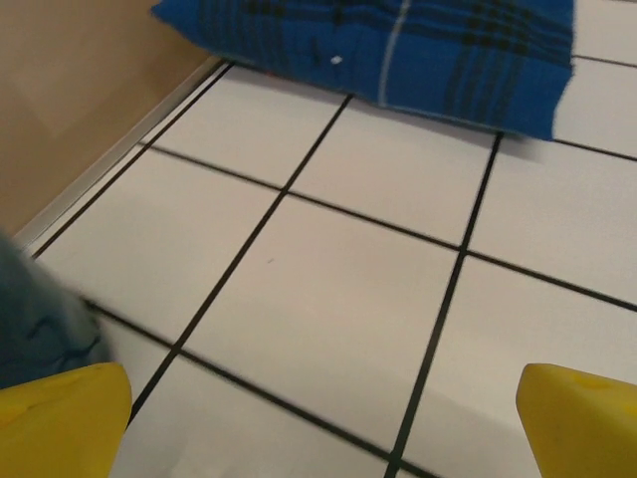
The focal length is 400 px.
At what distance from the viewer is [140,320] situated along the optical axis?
179 mm

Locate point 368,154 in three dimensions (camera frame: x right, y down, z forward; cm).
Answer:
(3.1, -5.1, 23.5)

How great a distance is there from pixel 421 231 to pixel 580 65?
0.20 m

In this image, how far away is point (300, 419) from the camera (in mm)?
151

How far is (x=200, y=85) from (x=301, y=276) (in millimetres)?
188

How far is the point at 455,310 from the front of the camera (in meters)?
0.17

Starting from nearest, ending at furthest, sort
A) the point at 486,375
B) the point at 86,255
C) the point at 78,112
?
the point at 486,375 → the point at 86,255 → the point at 78,112

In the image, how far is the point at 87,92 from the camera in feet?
0.92

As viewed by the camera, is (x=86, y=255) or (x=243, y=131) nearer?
(x=86, y=255)

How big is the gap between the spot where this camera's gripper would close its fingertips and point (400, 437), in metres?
0.07

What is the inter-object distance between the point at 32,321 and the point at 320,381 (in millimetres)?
102

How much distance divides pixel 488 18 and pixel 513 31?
0.049 feet

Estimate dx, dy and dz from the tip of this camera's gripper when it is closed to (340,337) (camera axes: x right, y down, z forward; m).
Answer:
(0.009, 0.007, 0.076)

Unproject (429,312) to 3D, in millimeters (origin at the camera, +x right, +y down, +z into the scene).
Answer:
(50, 31, 175)

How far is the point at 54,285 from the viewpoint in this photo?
0.14 meters

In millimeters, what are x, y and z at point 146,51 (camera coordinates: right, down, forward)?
(-137, -153, 315)

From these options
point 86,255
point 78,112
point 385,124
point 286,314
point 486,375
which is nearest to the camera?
point 486,375

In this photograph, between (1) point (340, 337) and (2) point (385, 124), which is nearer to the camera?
(1) point (340, 337)

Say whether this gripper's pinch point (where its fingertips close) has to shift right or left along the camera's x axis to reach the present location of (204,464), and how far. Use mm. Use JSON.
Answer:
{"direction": "left", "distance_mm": 43}

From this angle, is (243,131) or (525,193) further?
(243,131)

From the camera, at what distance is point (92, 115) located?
286 mm

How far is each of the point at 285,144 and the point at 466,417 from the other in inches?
6.92

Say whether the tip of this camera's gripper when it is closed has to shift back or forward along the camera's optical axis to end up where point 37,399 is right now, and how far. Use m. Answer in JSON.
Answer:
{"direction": "back", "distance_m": 0.021}

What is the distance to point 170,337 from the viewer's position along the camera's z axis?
0.17m

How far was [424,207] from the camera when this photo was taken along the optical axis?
20.9cm

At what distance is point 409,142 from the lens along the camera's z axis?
239 mm

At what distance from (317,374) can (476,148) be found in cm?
16.2
